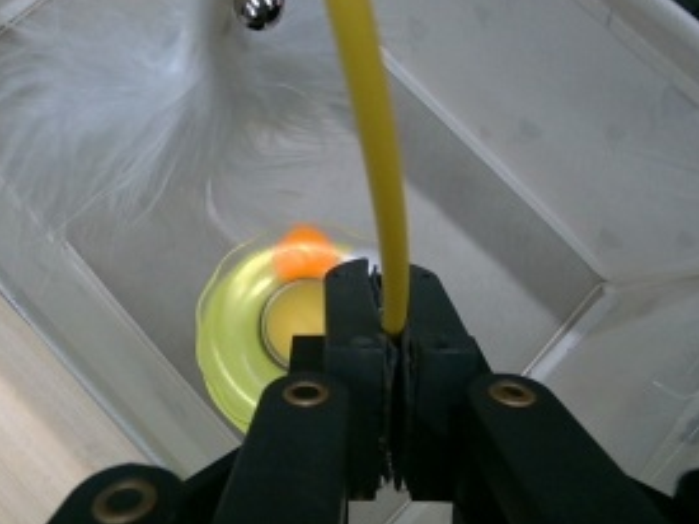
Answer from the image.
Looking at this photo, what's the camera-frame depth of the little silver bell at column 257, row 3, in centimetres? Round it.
Approximately 41 centimetres.
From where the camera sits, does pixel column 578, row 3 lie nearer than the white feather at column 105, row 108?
yep
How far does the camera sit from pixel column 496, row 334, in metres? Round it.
Pixel column 496, row 334 sits about 0.39 metres away.
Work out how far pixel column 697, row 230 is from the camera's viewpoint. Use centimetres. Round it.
31 centimetres from the camera.
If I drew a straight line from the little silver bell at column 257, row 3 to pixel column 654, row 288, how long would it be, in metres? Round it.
It comes to 0.34 metres.
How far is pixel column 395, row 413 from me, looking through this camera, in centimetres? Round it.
About 9 centimetres.
